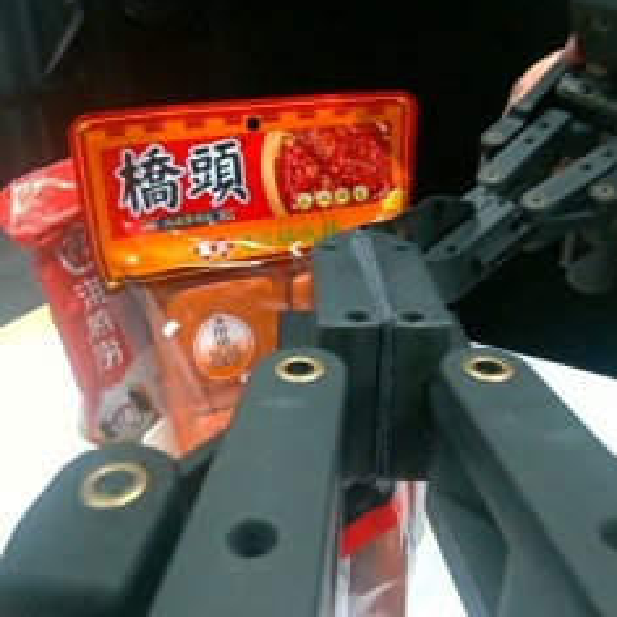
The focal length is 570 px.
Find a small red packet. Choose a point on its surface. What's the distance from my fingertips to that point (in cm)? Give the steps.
Where the fingertips would meet: at (349, 279), depth: about 10.8 cm
Small red packet: at (220, 181), depth: about 29.9 cm
Ahead = object depth - fingertip depth = 29.9 - 10.8 = 19.1 cm
Right of the fingertips: about -5.9 cm
Down from the fingertips: about -6.0 cm
Straight-line distance = sqrt(ahead^2 + right^2 + down^2) = sqrt(19.1^2 + (-5.9)^2 + (-6.0)^2) = 20.9 cm
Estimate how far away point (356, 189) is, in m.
0.33
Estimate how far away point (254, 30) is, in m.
1.12
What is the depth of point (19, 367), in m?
0.48
